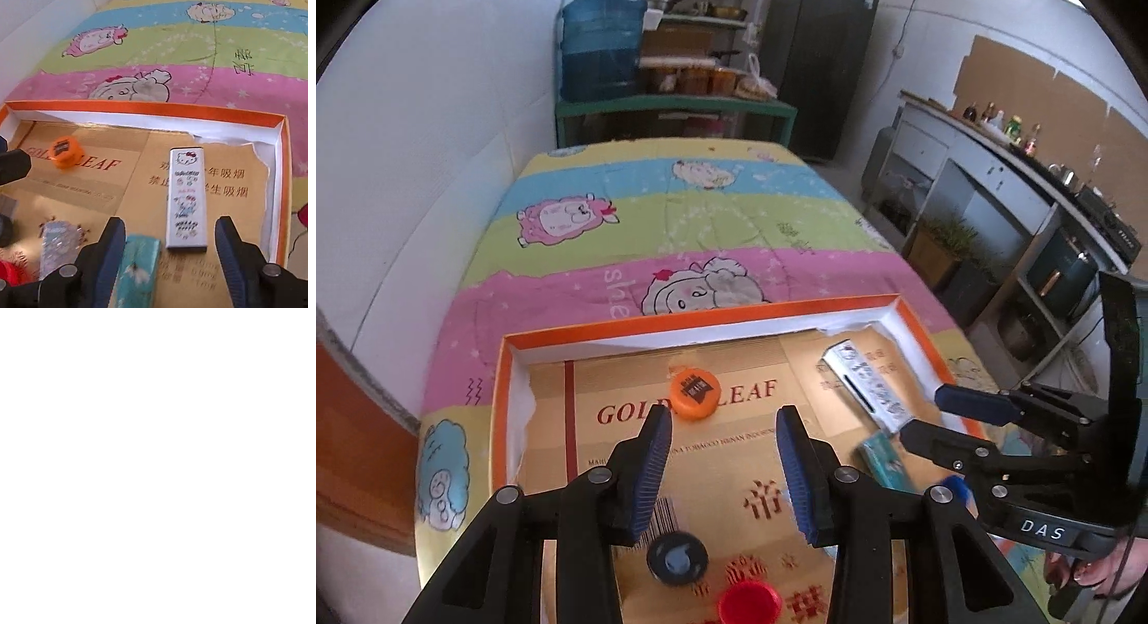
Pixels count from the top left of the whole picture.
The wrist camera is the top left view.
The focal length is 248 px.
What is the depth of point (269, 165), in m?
0.177
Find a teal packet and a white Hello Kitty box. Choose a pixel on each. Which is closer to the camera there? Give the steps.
Teal packet: at (134, 292), depth ≈ 12.9 cm
White Hello Kitty box: at (186, 195), depth ≈ 16.3 cm
Comparison: 12.9 < 16.3
Closer: teal packet
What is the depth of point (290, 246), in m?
0.145
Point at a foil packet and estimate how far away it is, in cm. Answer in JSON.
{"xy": [59, 239], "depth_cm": 14.5}
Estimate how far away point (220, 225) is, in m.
0.111
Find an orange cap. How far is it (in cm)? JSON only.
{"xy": [64, 152], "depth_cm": 20.3}
